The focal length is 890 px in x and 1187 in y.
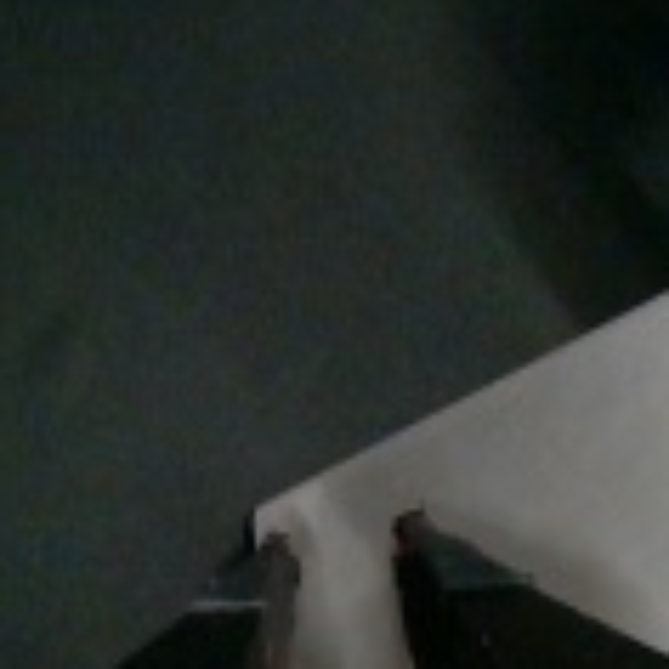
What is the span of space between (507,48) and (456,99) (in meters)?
0.018

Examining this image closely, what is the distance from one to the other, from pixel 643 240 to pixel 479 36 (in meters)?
0.054

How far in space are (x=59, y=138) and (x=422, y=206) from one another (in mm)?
80

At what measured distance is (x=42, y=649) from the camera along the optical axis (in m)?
0.164

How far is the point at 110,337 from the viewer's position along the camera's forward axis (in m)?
0.181

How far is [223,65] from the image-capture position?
0.663 ft

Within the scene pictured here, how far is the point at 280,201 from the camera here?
0.647 ft

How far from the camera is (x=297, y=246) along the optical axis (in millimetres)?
196

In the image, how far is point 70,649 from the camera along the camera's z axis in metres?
0.165

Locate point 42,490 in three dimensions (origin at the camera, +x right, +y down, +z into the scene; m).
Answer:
(-0.057, 0.023, 0.171)

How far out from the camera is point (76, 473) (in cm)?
17.3

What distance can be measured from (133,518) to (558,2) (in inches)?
5.53

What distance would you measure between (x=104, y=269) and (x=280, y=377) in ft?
0.132

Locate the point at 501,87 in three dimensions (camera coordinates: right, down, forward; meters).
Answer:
(0.040, -0.044, 0.217)

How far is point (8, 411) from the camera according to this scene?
173 millimetres

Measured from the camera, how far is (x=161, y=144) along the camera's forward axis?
0.194 meters

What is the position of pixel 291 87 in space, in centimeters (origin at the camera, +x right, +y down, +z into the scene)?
(-1.0, -4.1, 20.5)

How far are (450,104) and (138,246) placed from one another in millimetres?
77
